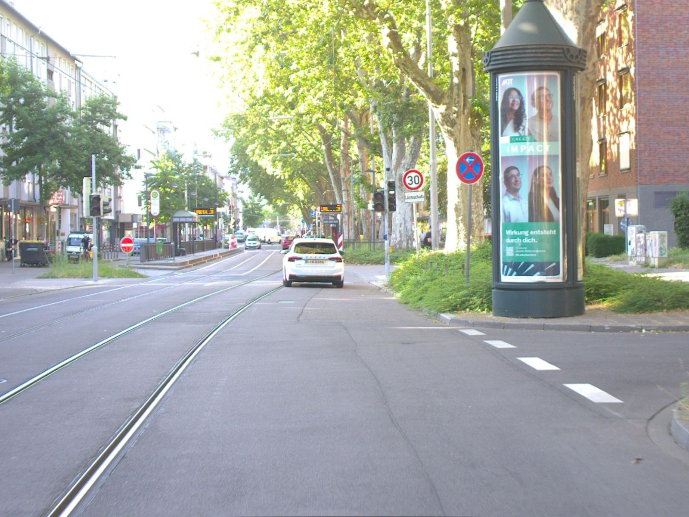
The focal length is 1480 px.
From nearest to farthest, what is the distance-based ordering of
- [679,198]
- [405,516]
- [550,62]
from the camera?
[405,516] → [550,62] → [679,198]

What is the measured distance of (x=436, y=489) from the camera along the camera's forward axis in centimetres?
853

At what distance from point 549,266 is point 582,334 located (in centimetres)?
277

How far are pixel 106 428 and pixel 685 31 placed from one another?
201 ft

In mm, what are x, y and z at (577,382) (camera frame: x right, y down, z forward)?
(2290, 1210, 14494)

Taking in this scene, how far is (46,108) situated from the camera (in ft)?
246

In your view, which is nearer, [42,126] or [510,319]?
[510,319]

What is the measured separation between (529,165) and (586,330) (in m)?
3.10

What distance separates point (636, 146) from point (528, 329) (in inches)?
1978

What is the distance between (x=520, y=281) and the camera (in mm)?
24124

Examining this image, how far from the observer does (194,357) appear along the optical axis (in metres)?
18.0

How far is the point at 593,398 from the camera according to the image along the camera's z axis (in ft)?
42.7

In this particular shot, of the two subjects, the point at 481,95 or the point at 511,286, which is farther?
the point at 481,95

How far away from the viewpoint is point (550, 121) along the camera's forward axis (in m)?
23.9

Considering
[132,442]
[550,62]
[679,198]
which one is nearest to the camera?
[132,442]

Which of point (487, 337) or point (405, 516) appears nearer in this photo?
point (405, 516)

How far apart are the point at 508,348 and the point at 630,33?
56285mm

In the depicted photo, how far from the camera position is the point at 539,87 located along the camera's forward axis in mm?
23884

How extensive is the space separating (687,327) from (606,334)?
1.46 m

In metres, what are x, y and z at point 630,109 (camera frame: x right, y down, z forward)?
(14.10, -7.32, 72.83)

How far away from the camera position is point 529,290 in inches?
948

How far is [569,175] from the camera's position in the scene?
78.4ft

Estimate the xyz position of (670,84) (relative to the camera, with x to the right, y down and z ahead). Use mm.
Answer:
(15294, -8111, 69176)
